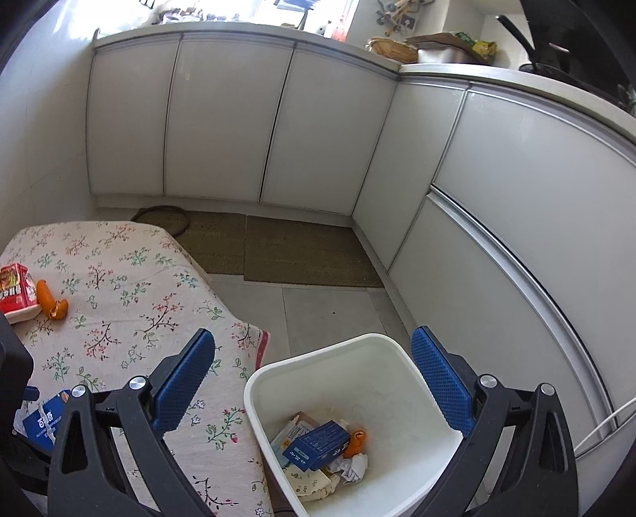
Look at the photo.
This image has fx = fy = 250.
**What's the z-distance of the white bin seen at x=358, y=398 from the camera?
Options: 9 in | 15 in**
15 in

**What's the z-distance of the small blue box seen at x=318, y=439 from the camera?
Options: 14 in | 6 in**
14 in

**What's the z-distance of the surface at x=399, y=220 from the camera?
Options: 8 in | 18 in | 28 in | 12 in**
28 in

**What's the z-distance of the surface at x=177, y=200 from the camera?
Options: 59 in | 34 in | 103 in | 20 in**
34 in

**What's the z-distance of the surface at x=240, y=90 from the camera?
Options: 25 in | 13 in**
25 in

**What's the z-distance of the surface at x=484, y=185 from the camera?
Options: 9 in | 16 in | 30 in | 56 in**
16 in

